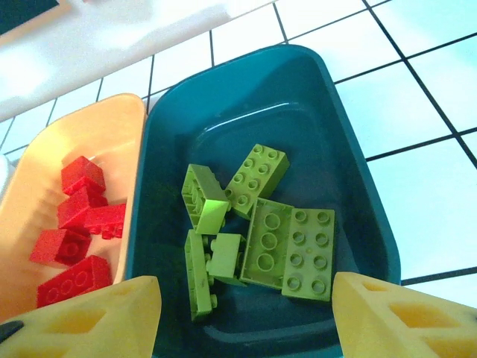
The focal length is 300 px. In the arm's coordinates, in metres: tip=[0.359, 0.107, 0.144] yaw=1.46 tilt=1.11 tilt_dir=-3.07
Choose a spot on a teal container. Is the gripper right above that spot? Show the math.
Teal container: pixel (358, 171)
Going straight down, the gripper lands at: (312, 338)
Gap right in the picture ~ 0.048 m
Gap up in the picture ~ 0.081 m
Picture right, in the arm's axes = (cos(yaw), sin(yaw)) = (cos(1.46), sin(1.46)) = (0.111, 0.994)
Picture up, in the arm's axes = (-sin(yaw), cos(yaw)) = (-0.994, 0.111)
Move = gap right * picture right + gap up * picture up = 0.048 * (0.111, 0.994) + 0.081 * (-0.994, 0.111) = (-0.075, 0.057) m
Goal = tip + move = (0.359, 0.107) + (-0.075, 0.057) = (0.284, 0.164) m
Length of the move = sqrt((-0.075)**2 + 0.057**2) = 0.094 m
Lined up (within 0.02 m)? 0.094 >= 0.02, so no
